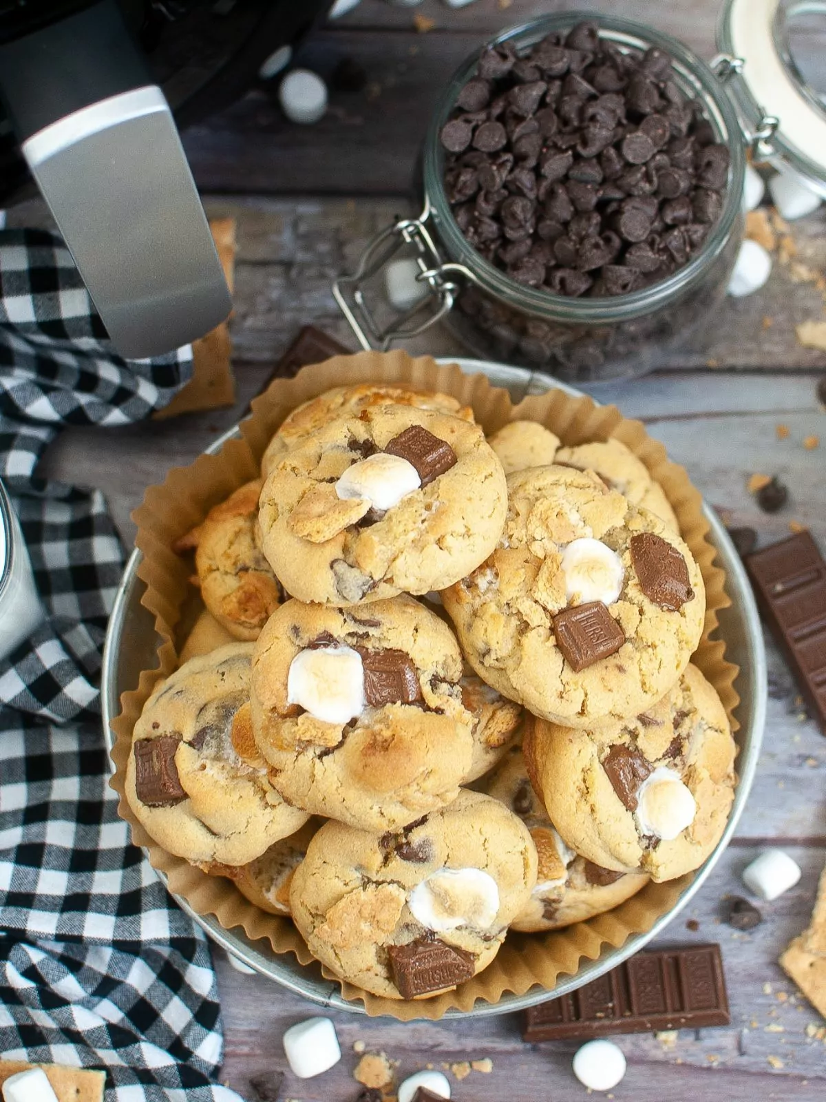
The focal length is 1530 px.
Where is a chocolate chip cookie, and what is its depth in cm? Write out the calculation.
Location: (578, 600)
Edges: (530, 471), (622, 718)
Apparent size = √((622 − 530)² + (718 − 471)²) = 264 px
Real size ≈ 6.3 cm
Distance from the camera = focal length × real size ÷ apparent size = 1530 × 6.3 ÷ 264 = 36.5 cm
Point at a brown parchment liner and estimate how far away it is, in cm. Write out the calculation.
Location: (172, 594)
Edges: (348, 357), (469, 1007)
Apparent size = √((469 − 348)² + (1007 − 357)²) = 661 px
Real size ≈ 17.5 cm
Distance from the camera = focal length × real size ÷ apparent size = 1530 × 17.5 ÷ 661 = 40.5 cm
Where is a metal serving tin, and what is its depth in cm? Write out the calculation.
Location: (750, 737)
Edges: (111, 743), (761, 688)
Apparent size = √((761 − 111)² + (743 − 688)²) = 652 px
Real size ≈ 16.9 cm
Distance from the camera = focal length × real size ÷ apparent size = 1530 × 16.9 ÷ 652 = 39.7 cm
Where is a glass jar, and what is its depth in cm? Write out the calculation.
Location: (539, 310)
Edges: (365, 346), (745, 158)
Apparent size = √((745 − 365)² + (346 − 158)²) = 424 px
Real size ≈ 11.8 cm
Distance from the camera = focal length × real size ÷ apparent size = 1530 × 11.8 ÷ 424 = 42.6 cm
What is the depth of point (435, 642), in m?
0.362
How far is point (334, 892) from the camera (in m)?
0.367
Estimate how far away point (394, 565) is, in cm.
34.9
